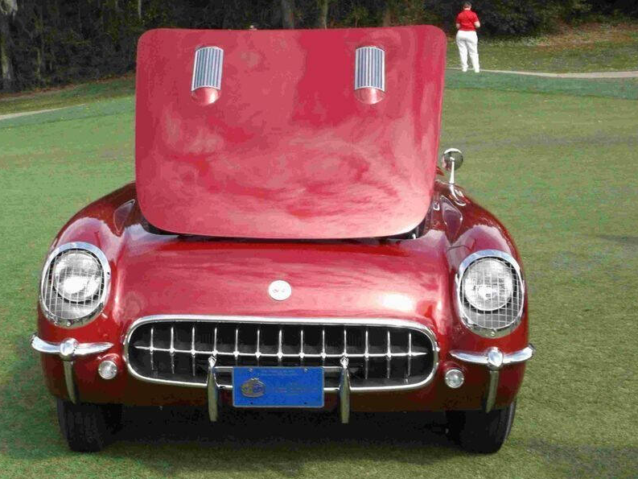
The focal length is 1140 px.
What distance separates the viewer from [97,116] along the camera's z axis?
22808 millimetres

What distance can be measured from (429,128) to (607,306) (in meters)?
2.48

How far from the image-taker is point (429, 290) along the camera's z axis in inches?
169

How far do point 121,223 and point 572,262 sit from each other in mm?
4463

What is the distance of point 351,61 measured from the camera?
5216 mm

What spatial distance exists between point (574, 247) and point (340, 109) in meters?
4.35

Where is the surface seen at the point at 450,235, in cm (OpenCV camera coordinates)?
(54, -2, 466)

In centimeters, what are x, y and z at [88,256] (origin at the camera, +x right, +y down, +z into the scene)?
(-90, 7, 442)

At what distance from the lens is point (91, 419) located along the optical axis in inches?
176

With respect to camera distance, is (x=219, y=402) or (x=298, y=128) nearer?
(x=219, y=402)

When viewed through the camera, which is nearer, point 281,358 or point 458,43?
point 281,358

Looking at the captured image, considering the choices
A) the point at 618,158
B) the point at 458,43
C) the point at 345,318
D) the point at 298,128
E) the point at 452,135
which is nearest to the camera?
the point at 345,318

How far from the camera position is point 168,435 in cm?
480

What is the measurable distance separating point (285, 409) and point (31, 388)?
73.1 inches

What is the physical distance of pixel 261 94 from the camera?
514 cm

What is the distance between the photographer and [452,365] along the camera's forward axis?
424 centimetres

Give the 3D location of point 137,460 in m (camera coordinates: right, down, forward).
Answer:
(-0.72, 0.88, 4.49)

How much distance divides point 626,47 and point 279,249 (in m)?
38.3

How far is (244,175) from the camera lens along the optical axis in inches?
191

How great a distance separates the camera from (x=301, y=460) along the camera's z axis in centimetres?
450

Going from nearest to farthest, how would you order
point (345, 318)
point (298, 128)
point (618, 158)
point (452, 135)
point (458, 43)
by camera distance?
point (345, 318) → point (298, 128) → point (618, 158) → point (452, 135) → point (458, 43)

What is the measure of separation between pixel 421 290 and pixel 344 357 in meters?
0.40
